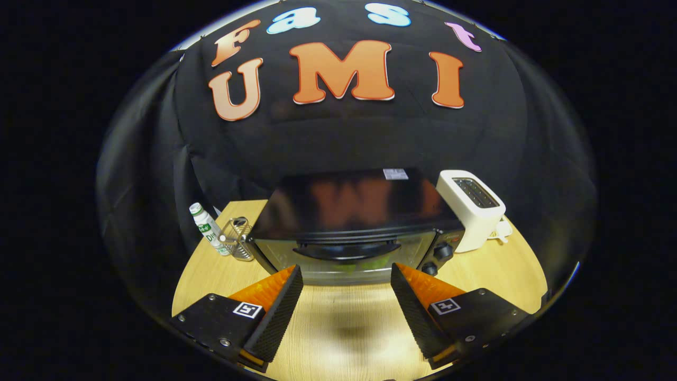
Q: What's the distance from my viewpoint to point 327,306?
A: Looks like 28 cm.
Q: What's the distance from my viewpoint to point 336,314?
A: Looks like 27 cm.
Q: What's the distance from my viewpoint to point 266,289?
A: Looks like 10 cm.
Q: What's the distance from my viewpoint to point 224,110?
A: Looks like 50 cm.
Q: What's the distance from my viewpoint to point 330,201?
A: Looks like 28 cm.
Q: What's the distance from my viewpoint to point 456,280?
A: Looks like 29 cm.
